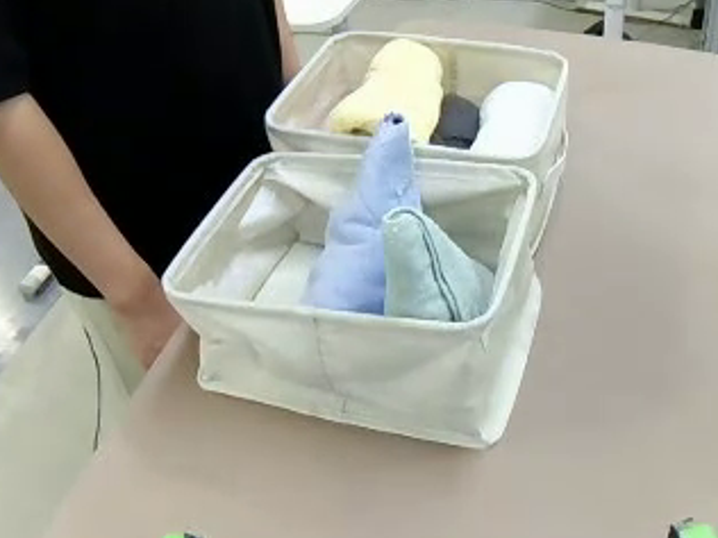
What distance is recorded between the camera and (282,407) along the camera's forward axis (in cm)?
70.5

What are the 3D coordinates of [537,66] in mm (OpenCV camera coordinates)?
(199, -231, 897)

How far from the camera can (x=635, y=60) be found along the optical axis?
1.14 m

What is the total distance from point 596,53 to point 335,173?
580 mm

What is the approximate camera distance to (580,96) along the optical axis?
106.8 cm

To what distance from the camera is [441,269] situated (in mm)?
593

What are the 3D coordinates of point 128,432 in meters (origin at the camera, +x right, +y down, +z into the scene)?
(-0.206, 0.142, 0.699)

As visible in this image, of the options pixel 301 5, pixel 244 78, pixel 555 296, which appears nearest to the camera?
pixel 555 296

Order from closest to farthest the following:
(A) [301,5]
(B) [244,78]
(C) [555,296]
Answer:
(C) [555,296]
(B) [244,78]
(A) [301,5]

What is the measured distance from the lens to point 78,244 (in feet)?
2.69

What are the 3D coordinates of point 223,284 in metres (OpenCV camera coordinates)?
(-0.130, 0.014, 0.785)

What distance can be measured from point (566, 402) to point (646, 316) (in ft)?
0.45

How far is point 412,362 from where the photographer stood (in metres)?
0.61

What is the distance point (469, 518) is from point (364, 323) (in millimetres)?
172

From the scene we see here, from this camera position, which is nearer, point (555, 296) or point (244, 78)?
point (555, 296)

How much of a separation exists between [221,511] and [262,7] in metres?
0.57

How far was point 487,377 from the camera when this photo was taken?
2.066 ft

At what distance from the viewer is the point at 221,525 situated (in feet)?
2.04

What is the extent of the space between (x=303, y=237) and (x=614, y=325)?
0.33 metres

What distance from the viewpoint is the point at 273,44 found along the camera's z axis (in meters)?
0.96

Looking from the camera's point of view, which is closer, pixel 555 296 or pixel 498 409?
pixel 498 409

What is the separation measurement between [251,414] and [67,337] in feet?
5.16

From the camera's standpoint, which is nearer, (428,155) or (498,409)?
(498,409)
